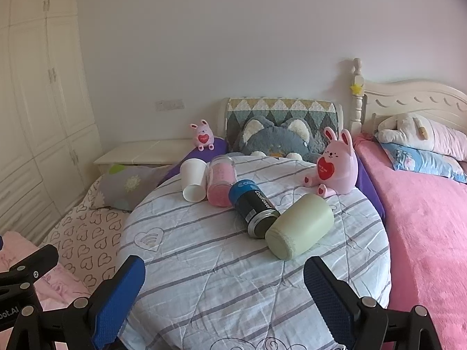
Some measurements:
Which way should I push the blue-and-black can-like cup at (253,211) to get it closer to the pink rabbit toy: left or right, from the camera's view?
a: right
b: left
a: right
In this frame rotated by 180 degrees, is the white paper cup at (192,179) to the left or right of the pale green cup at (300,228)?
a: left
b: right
b: right
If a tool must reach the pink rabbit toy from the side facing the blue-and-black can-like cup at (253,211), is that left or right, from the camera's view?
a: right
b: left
b: left
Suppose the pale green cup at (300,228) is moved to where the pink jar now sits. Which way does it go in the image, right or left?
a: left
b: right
a: left
